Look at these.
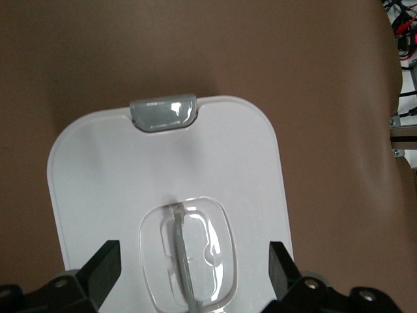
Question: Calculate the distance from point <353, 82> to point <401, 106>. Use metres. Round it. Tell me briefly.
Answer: approx 0.12 metres

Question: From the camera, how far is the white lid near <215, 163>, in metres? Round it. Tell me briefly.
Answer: Estimated at 0.26 metres.

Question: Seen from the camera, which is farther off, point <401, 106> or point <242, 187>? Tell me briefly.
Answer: Probably point <401, 106>.

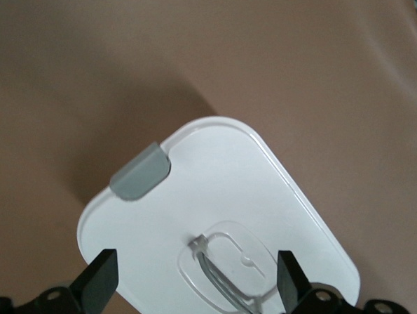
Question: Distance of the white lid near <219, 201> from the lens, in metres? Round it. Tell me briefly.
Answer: It's 0.29 metres away.

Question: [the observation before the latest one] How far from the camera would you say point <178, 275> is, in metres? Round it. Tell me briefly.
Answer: It's 0.26 metres away.

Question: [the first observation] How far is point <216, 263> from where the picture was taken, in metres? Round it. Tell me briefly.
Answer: The depth is 0.27 metres.

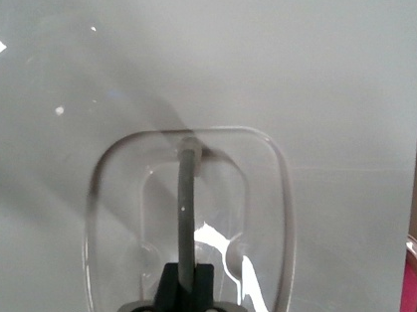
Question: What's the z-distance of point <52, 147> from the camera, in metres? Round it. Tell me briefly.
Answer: Point <52, 147> sits about 0.16 metres away.

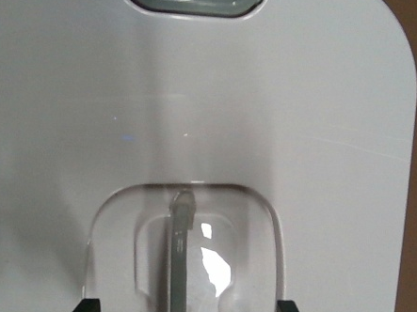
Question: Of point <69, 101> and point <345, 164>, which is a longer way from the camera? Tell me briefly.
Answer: Point <345, 164>, it's more distant.

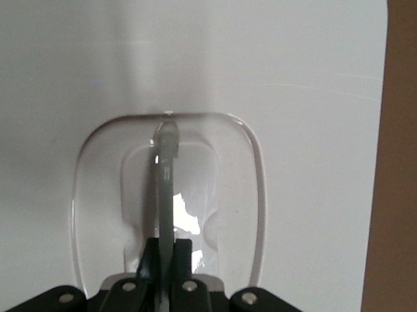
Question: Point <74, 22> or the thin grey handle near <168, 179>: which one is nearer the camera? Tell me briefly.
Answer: That would be point <74, 22>.

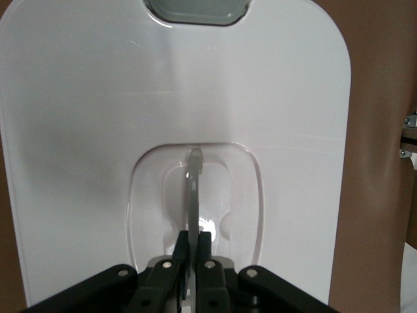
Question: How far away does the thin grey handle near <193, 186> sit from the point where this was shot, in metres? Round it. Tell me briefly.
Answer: 0.16 metres, roughly.

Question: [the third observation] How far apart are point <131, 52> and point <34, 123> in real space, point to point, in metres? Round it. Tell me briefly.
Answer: 0.05 metres or so.

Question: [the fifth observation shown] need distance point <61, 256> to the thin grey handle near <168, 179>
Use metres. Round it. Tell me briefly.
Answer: It's about 0.06 metres.

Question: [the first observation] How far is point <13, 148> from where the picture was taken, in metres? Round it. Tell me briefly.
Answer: 0.36 metres.

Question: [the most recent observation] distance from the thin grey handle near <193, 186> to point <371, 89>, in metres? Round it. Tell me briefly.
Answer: Best guess: 0.43 metres.

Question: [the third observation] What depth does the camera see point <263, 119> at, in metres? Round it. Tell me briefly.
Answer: 0.18 metres, roughly.

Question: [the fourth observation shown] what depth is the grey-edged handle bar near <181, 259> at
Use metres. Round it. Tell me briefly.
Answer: 0.17 metres from the camera.

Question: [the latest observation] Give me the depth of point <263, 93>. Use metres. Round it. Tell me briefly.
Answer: 0.17 metres from the camera.

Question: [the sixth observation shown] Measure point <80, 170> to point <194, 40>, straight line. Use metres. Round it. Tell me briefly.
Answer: approx 0.11 metres

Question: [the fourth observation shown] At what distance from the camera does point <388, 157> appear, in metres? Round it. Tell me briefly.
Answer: Estimated at 0.18 metres.

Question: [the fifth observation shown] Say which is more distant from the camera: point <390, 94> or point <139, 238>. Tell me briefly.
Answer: That would be point <390, 94>.

